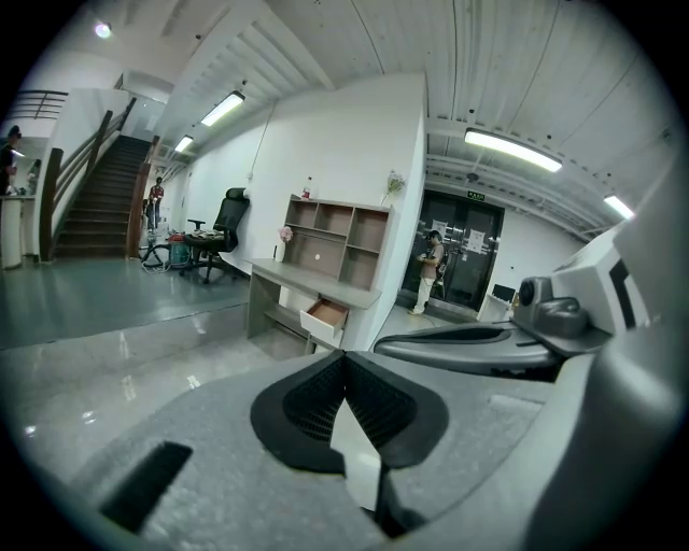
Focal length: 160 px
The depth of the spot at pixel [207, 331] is one thousand thirty-five millimetres.
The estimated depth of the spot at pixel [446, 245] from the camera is three thousand two hundred ninety-three millimetres.
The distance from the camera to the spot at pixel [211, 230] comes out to one thousand five hundred twenty-three millimetres.
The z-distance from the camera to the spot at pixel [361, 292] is one thousand twenty-three millimetres.
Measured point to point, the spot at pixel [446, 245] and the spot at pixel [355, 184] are three thousand sixty-two millimetres apart.
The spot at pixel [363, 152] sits one thousand one hundred twenty-seven millimetres from the camera.
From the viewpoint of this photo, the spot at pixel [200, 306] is one thousand seventy-eight millimetres away.
